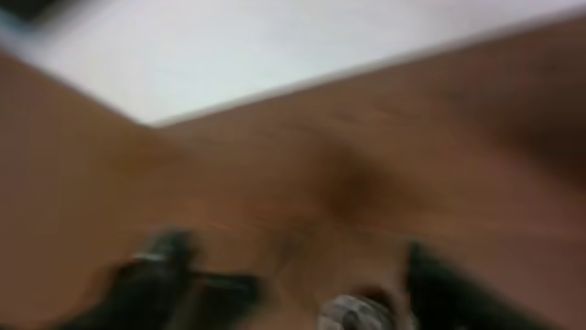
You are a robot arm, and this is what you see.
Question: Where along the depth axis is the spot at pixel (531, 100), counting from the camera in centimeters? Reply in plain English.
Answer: The distance between the lens and the spot at pixel (531, 100) is 44.0 centimeters.

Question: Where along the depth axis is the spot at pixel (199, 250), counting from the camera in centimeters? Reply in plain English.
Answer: The distance between the lens and the spot at pixel (199, 250) is 67.5 centimeters.

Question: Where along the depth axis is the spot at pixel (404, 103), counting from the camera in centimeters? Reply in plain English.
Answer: The distance between the lens and the spot at pixel (404, 103) is 55.3 centimeters.

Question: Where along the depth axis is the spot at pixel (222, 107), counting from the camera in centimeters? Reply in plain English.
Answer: The distance between the lens and the spot at pixel (222, 107) is 86.0 centimeters.

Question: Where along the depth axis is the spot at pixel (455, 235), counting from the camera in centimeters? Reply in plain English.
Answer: The distance between the lens and the spot at pixel (455, 235) is 42.2 centimeters.

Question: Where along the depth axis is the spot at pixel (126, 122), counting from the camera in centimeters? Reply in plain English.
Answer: The distance between the lens and the spot at pixel (126, 122) is 98.5 centimeters.

